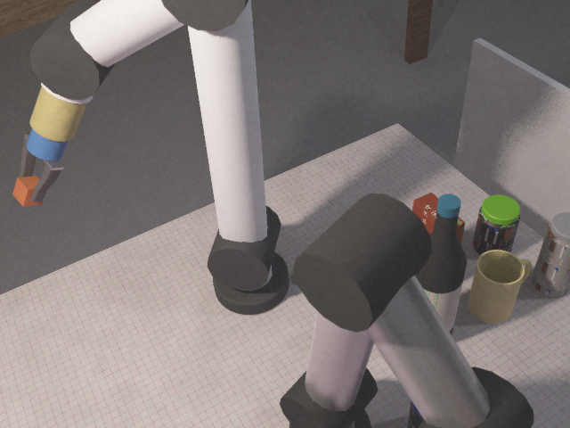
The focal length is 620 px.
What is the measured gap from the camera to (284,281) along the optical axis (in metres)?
1.096

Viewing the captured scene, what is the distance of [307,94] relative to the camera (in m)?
2.827

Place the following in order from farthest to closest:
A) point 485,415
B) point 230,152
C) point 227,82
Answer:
1. point 230,152
2. point 227,82
3. point 485,415

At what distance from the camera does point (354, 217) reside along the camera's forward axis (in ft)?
1.885

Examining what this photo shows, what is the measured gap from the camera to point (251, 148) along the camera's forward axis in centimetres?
87.5

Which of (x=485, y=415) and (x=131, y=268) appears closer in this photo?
(x=485, y=415)

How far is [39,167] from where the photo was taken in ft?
8.466

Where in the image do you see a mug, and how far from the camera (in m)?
[492,294], 0.993 m

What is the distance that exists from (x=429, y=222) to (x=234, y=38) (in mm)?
460

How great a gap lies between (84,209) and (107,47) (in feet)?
5.364

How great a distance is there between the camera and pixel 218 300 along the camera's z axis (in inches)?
43.68

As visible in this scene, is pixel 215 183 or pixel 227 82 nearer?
pixel 227 82

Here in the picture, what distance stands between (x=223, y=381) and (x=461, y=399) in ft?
1.610

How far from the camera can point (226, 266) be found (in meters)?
1.019

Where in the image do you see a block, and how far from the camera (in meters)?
(26, 190), 1.039 meters

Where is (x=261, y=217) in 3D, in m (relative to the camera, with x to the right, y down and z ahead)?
(-0.038, 0.005, 0.982)

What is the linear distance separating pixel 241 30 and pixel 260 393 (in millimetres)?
557

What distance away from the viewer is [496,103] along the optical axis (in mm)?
1456

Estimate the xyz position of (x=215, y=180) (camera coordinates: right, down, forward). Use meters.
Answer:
(-0.103, -0.050, 0.920)

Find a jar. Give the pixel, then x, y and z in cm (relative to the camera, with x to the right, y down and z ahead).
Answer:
(496, 224), at (37.0, 1.8, 108.0)
